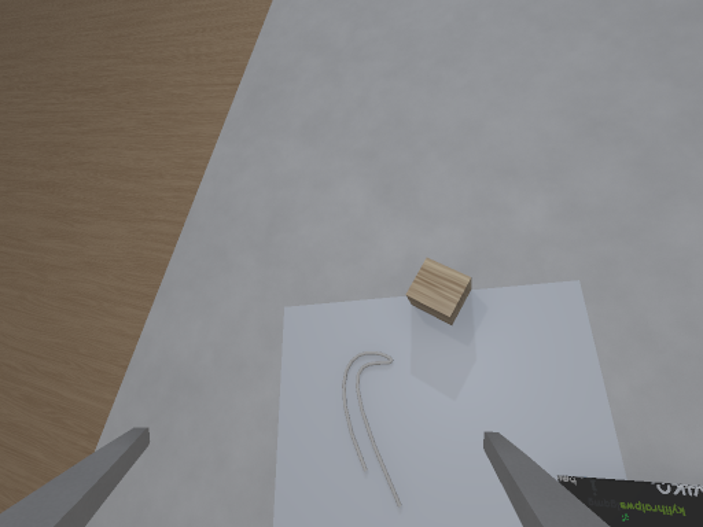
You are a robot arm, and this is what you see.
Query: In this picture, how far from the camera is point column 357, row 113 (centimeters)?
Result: 49.5 centimeters
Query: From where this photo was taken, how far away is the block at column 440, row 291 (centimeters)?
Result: 34.3 centimeters
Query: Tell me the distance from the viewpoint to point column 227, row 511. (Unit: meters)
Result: 0.370 meters
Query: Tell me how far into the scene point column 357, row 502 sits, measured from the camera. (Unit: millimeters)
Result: 339 millimeters
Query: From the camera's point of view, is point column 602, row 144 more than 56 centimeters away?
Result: no
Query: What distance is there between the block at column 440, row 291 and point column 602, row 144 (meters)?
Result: 0.233 meters
